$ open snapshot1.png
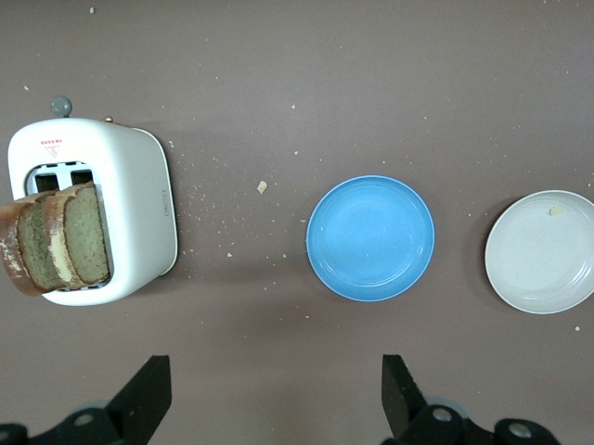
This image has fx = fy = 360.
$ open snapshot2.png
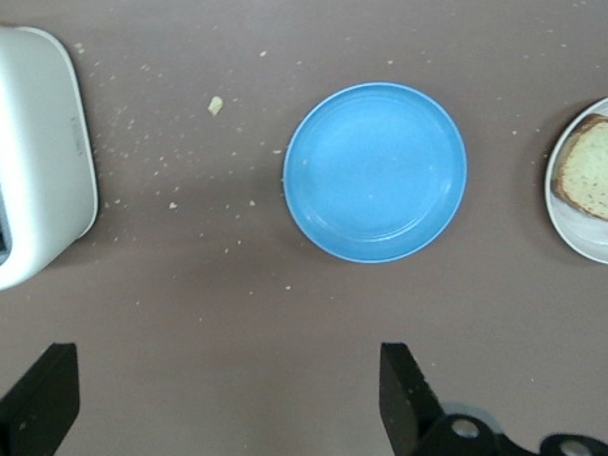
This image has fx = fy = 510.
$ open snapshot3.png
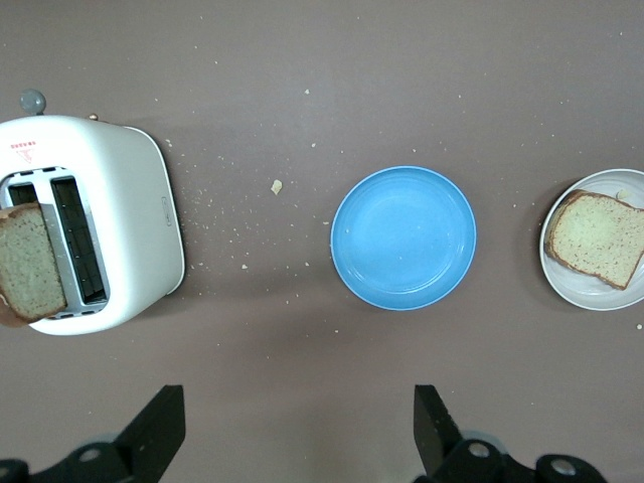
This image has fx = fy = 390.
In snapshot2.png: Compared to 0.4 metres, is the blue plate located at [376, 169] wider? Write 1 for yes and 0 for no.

0

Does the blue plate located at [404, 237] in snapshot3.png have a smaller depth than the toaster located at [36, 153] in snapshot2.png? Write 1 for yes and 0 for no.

0

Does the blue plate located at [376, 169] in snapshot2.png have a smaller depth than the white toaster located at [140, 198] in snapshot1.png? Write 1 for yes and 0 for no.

0

